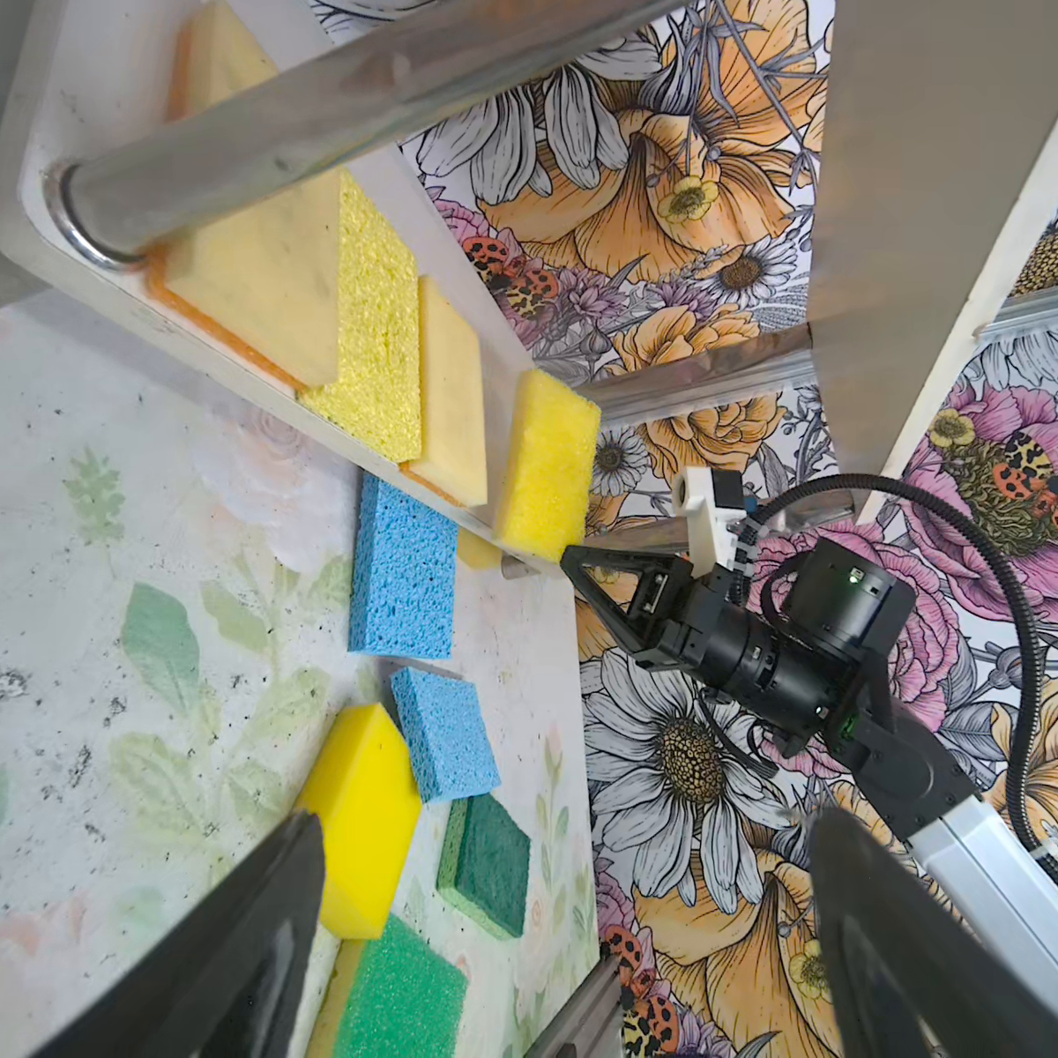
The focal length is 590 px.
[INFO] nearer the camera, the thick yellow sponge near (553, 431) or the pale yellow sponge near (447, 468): The pale yellow sponge
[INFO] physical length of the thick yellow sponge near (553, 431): 12 cm
